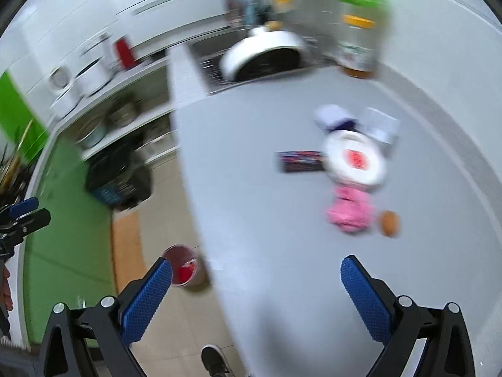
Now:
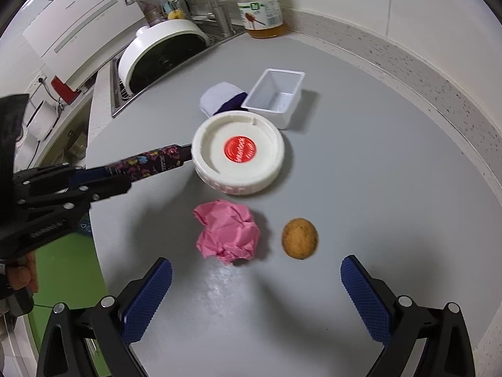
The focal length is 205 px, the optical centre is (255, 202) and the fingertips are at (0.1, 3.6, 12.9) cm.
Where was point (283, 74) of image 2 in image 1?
[380, 115]
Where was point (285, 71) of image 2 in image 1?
[381, 113]
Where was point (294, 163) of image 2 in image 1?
[386, 179]
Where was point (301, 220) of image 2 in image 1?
[393, 213]
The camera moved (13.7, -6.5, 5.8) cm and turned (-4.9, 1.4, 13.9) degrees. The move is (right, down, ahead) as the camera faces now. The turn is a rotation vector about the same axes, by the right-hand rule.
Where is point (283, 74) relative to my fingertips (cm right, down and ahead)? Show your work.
Same point in image 1: (380, 115)
Lens distortion: too large to triangulate
Depth ≈ 22.2 cm
Right of the camera ≈ 3.7 cm
Down from the camera ≈ -16.3 cm
From the fingertips = (right, down, depth) - fingertips = (3.7, -16.3, 22.2) - (0.1, 3.6, 12.9) = (3.6, -19.9, 9.3) cm
If I closed now, would that point be between the fingertips? no
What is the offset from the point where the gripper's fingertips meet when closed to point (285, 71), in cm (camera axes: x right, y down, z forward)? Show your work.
Same point in image 1: (381, 113)
Lens distortion: too large to triangulate
Depth ≈ 21.8 cm
Right of the camera ≈ 3.8 cm
Down from the camera ≈ -16.5 cm
From the fingertips = (right, down, depth) - fingertips = (3.8, -16.5, 21.8) - (0.1, 3.6, 12.9) = (3.7, -20.1, 8.9) cm
If I closed now, would that point be between the fingertips? no
